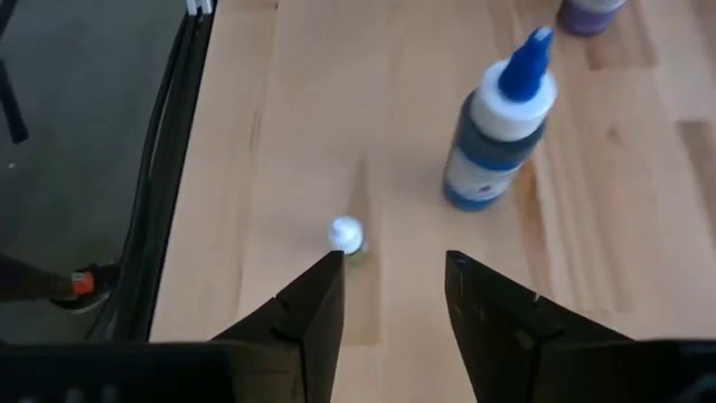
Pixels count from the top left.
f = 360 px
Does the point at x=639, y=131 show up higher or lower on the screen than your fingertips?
higher
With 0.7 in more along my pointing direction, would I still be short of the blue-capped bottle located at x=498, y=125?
yes
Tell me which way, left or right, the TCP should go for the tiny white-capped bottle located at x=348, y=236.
left
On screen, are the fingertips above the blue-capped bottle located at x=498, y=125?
no
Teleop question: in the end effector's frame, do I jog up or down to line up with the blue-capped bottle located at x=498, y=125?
up
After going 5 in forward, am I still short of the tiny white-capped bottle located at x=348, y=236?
no
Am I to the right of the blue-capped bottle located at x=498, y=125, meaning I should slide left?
no
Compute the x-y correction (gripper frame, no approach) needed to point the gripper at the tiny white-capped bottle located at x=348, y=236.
left by 0.7 in; down by 0.8 in
